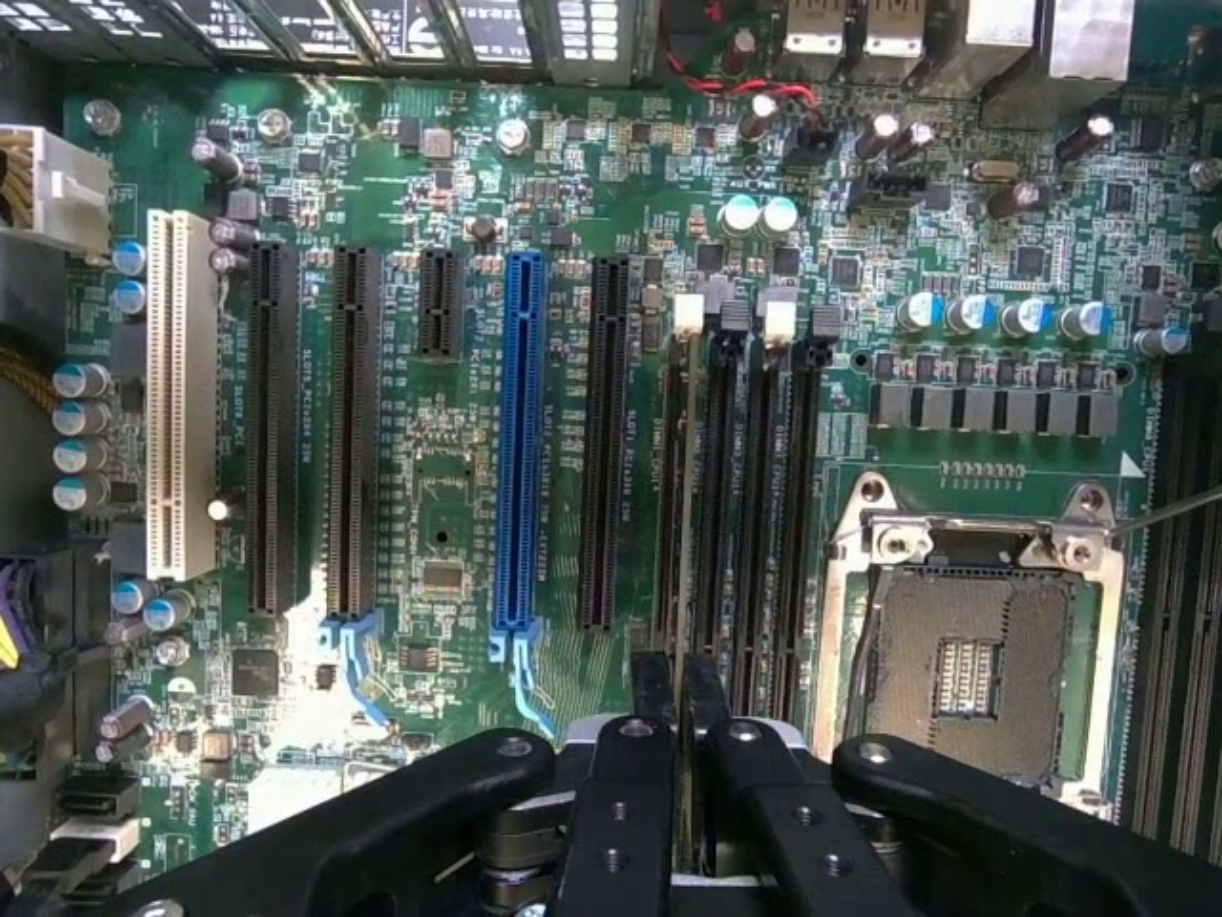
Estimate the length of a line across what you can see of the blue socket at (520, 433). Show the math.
Actual size ≈ 9.0 cm
Edge pixels: (513, 635), (527, 251)
Apparent size = √((527 - 513)² + (635 - 251)²) = 384 px
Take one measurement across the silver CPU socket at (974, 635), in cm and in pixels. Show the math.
Actual size ≈ 7.8 cm
Edge pixels: (820, 622), (1117, 648)
Apparent size = √((1117 - 820)² + (648 - 622)²) = 298 px
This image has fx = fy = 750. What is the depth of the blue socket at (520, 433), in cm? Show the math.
Distance from the camera = focal length × actual size / apparent size = 750 × 9.0 / 384 = 17.6 cm
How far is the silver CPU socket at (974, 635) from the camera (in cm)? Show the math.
Distance from the camera = focal length × actual size / apparent size = 750 × 7.8 / 298 = 19.6 cm
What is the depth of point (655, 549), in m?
0.19
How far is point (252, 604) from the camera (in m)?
0.18
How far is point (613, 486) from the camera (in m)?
0.18
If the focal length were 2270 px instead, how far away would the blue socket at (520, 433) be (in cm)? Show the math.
Distance from the camera = focal length × actual size / apparent size = 2270 × 9.0 / 384 = 53.2 cm
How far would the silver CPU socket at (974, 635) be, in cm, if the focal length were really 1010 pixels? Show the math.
Distance from the camera = focal length × actual size / apparent size = 1010 × 7.8 / 298 = 26.4 cm
